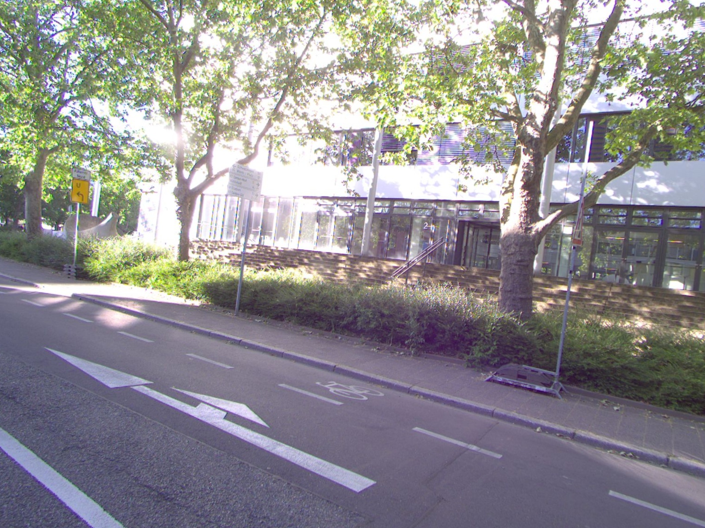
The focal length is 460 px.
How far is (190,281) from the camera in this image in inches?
522

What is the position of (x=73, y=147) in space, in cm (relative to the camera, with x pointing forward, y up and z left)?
(2157, 505, 1257)

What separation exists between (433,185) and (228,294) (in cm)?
1403

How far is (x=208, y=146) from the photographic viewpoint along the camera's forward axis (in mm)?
15993

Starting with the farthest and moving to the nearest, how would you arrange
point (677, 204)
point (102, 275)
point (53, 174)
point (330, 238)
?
point (330, 238) > point (53, 174) > point (677, 204) > point (102, 275)

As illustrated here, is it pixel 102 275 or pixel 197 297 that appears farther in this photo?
pixel 102 275

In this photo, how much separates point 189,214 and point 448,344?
30.8 feet

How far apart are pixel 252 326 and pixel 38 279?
355 inches

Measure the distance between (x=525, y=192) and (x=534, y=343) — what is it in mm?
2732

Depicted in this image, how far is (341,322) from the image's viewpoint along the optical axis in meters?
9.92

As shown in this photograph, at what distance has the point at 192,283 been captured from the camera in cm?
1290

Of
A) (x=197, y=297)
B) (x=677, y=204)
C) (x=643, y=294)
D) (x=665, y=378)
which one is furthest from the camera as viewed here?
(x=677, y=204)

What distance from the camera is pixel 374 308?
9.58m

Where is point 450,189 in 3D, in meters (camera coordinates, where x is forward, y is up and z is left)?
(22.50, 3.53, -4.84)

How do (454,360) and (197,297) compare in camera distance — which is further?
(197,297)

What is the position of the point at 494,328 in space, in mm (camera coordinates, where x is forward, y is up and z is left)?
(8051, -1116, -2544)

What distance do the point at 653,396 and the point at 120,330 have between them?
8.97 meters

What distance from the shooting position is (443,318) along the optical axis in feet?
28.2

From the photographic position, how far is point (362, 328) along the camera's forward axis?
9.66 metres

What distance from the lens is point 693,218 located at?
62.2ft

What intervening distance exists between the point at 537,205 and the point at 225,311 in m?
7.79

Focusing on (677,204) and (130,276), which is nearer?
(130,276)

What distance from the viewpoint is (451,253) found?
22444 mm
